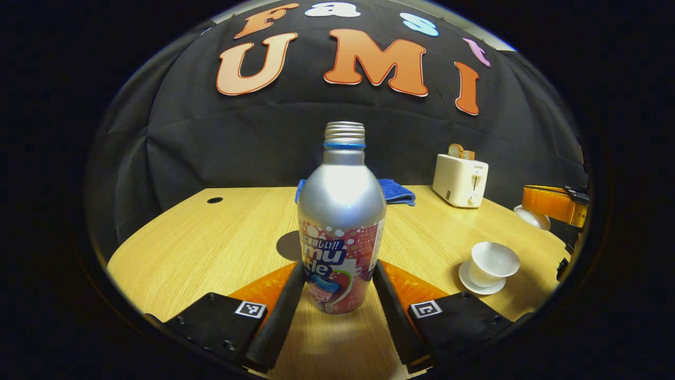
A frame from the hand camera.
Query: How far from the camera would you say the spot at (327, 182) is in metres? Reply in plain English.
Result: It's 0.095 metres away.
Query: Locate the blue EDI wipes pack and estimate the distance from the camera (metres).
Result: I'd need a view that shows the blue EDI wipes pack, and this one doesn't.
